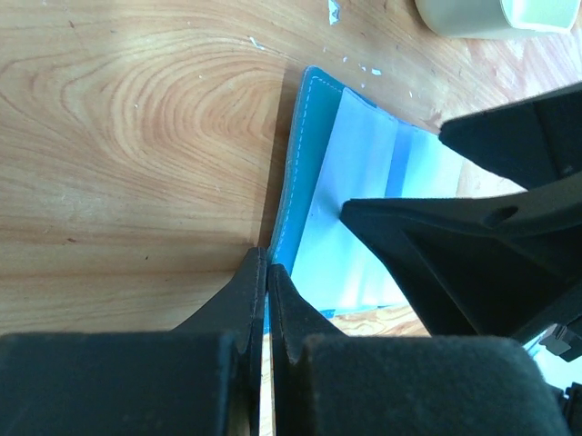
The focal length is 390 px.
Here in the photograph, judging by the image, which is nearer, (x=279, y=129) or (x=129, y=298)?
(x=129, y=298)

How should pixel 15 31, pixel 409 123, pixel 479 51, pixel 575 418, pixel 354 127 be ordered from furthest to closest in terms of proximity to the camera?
1. pixel 575 418
2. pixel 479 51
3. pixel 409 123
4. pixel 354 127
5. pixel 15 31

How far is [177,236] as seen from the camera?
0.410 ft

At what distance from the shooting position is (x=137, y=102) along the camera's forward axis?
0.108 m

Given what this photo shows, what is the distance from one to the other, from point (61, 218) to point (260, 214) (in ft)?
0.233

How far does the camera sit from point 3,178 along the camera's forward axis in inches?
3.43

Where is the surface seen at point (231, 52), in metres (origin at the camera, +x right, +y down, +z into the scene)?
(-0.020, -0.055, 0.129)

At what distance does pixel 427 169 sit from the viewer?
0.235 meters

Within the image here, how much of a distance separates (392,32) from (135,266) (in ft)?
0.548

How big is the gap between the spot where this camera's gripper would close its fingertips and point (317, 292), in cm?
3.9

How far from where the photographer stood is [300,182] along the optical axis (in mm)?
157

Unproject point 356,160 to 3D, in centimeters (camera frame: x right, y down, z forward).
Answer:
(3.0, -2.6, 18.2)

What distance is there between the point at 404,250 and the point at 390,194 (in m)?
0.063

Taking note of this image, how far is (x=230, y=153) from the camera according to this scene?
135 mm

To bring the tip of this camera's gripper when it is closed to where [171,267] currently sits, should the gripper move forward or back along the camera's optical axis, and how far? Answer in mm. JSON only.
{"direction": "back", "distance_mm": 24}

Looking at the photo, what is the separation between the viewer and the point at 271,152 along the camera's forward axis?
0.491ft

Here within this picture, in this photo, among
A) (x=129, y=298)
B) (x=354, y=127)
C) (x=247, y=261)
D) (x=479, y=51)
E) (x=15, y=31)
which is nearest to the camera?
(x=15, y=31)

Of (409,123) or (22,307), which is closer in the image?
(22,307)

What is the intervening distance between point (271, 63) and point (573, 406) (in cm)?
47.1

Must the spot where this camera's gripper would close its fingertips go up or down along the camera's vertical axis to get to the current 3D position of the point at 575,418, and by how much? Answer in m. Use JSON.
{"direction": "down", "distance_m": 0.182}

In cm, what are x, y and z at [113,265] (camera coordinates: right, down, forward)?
(-5.1, 1.4, 11.0)

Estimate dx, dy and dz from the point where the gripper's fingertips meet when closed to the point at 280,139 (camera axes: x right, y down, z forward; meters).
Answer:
(0.004, -0.050, 0.004)

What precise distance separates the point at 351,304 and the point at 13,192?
0.158 meters

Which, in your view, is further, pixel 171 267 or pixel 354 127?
pixel 354 127

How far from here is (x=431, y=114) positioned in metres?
0.246

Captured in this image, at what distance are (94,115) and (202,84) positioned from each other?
0.036 meters

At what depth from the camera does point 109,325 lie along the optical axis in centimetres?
11.2
